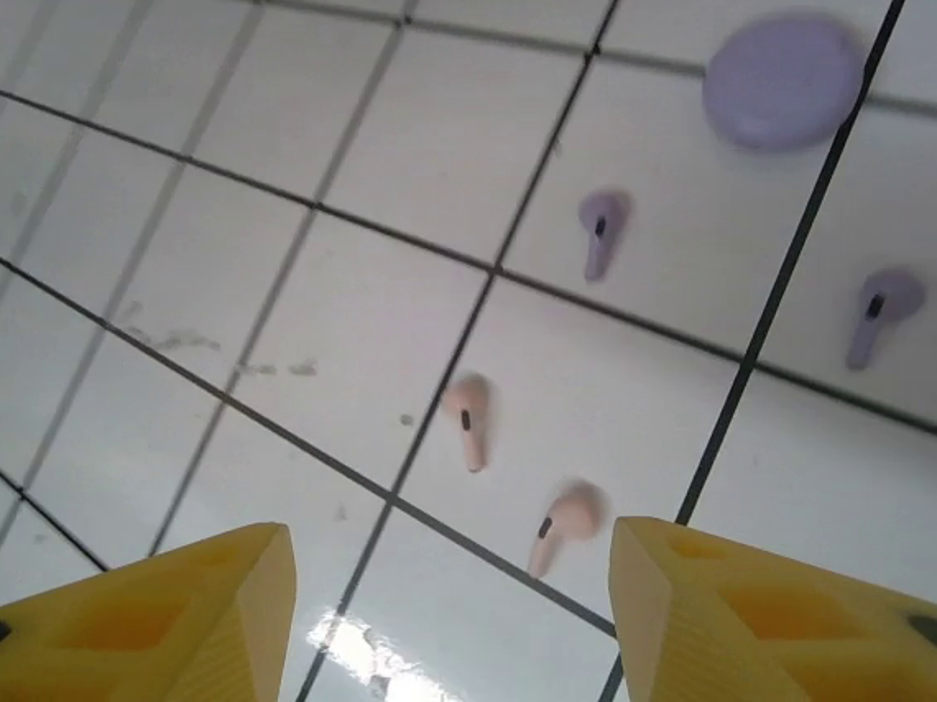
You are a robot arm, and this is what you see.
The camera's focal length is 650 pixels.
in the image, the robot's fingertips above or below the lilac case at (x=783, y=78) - below
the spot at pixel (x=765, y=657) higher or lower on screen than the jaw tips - lower
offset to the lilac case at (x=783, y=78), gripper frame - 11.4cm to the right, 4.7cm up, 16.2cm forward
